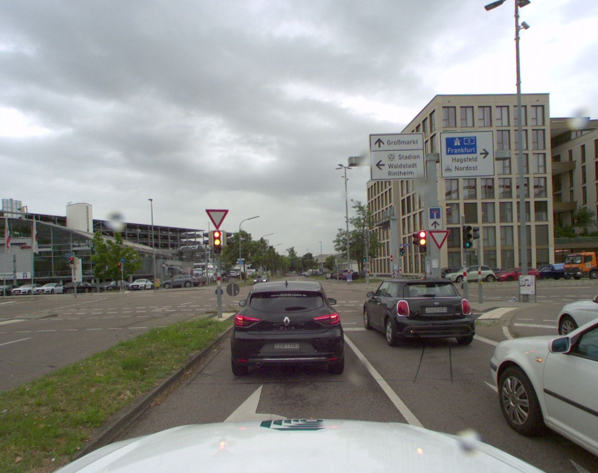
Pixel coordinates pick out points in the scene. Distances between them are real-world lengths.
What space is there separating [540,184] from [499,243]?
12.7 meters

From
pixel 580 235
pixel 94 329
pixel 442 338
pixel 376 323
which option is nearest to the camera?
pixel 442 338

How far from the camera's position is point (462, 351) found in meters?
7.10

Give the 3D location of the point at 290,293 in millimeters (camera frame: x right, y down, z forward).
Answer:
(-140, 865, 5757)

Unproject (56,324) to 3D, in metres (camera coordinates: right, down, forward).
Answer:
(-8.77, 3.14, 13.31)

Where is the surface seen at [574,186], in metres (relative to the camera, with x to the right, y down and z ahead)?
(48.27, -8.39, 70.45)

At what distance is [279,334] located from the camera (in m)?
5.31

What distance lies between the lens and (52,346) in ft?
27.6

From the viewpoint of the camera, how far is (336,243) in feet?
192

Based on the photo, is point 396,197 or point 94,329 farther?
point 396,197

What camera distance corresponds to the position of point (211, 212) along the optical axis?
13.8 m

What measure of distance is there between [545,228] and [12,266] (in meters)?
77.1

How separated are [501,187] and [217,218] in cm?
5591

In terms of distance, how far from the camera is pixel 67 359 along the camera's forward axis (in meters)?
7.00

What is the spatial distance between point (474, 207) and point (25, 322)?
2251 inches

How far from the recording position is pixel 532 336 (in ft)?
12.0

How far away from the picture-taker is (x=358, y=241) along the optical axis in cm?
5724

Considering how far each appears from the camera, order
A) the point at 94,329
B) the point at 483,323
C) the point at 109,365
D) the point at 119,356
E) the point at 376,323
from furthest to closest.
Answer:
the point at 94,329
the point at 483,323
the point at 376,323
the point at 119,356
the point at 109,365

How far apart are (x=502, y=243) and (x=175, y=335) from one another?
59.1m

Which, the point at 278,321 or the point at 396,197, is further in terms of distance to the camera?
the point at 396,197

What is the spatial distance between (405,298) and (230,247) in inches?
2002

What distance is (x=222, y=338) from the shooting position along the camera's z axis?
29.1 ft
